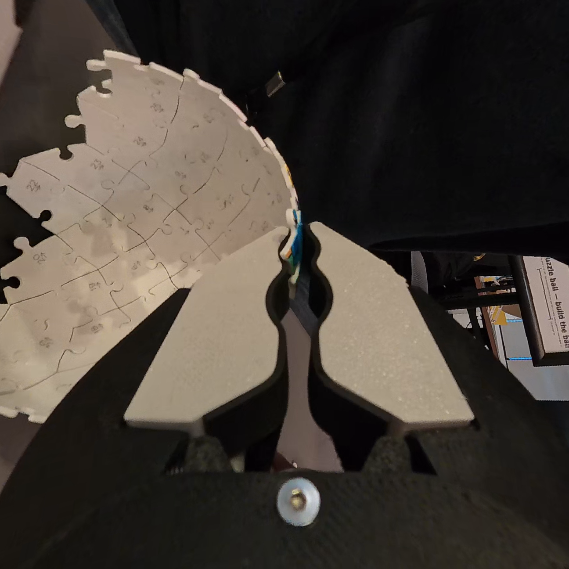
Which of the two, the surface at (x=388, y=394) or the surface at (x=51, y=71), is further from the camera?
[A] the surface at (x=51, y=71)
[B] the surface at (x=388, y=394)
A
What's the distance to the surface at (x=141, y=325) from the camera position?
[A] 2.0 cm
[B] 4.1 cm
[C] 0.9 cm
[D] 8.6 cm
D
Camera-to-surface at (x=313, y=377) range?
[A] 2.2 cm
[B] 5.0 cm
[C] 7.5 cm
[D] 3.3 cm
C
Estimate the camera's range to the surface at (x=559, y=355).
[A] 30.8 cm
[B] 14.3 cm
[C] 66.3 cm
C
